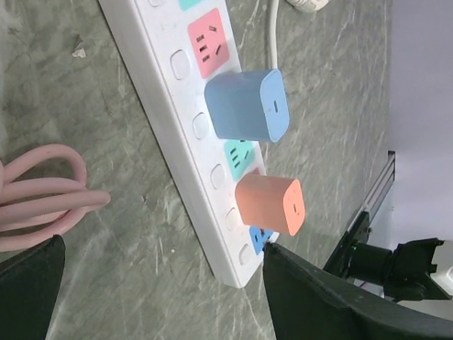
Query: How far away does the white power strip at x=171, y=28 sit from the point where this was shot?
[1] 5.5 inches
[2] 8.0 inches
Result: [2] 8.0 inches
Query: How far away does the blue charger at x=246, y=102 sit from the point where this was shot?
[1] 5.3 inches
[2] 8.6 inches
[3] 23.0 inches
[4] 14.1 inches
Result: [2] 8.6 inches
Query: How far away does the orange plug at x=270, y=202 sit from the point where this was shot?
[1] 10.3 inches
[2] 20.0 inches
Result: [1] 10.3 inches
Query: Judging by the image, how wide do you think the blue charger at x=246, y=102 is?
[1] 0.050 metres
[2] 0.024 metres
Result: [1] 0.050 metres
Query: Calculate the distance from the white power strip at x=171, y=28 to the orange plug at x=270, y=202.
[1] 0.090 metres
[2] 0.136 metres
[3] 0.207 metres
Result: [2] 0.136 metres
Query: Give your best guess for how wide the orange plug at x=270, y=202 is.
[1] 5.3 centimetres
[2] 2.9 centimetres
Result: [1] 5.3 centimetres
